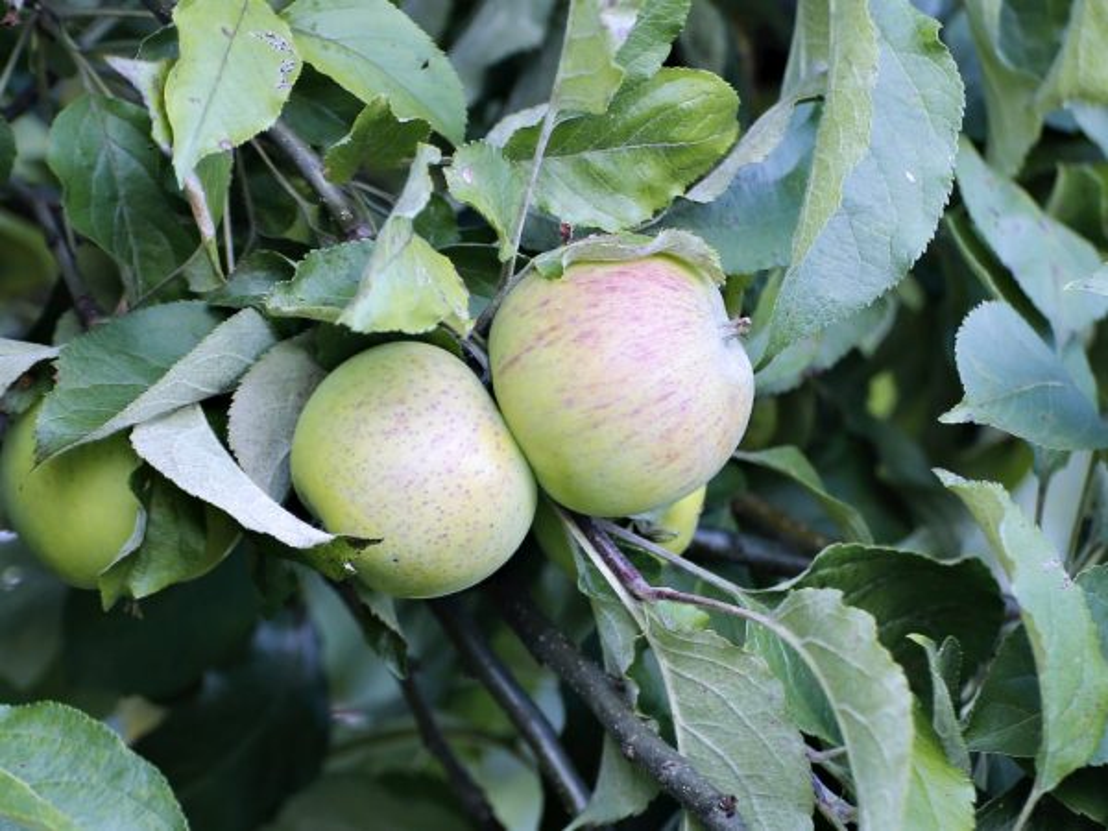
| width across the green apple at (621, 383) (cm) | 7.0 |
